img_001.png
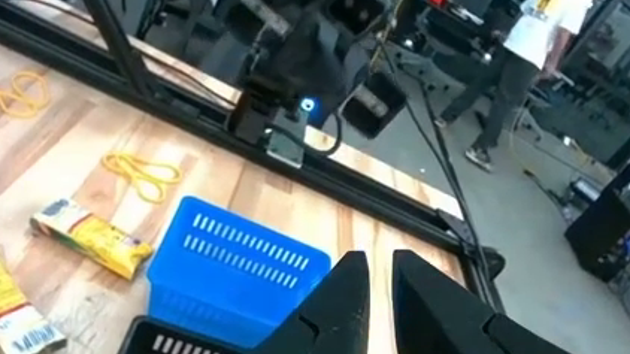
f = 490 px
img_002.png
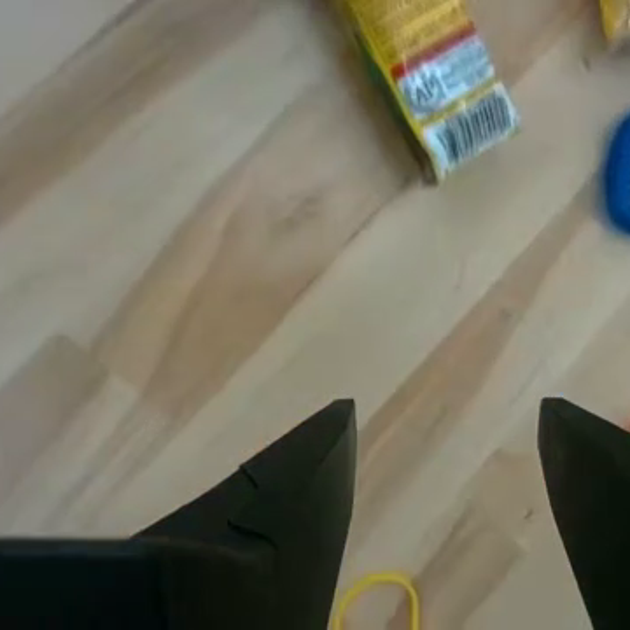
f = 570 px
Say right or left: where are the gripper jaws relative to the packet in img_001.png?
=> Right
